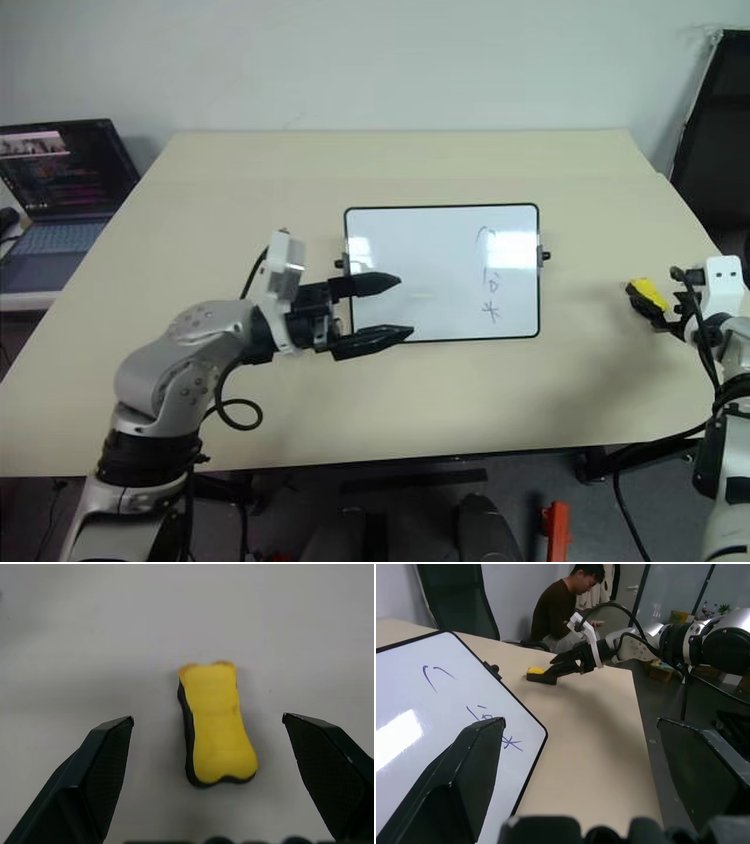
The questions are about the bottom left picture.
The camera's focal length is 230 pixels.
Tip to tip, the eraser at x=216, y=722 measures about 7.5 cm.
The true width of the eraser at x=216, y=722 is 3.7 cm.
